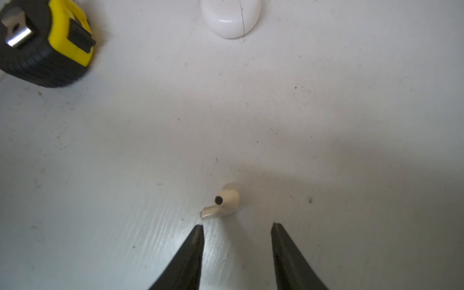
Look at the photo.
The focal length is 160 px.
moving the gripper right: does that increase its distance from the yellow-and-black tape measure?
Yes.
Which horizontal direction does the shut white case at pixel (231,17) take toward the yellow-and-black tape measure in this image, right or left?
Left.
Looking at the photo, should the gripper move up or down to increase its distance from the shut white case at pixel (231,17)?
Down.
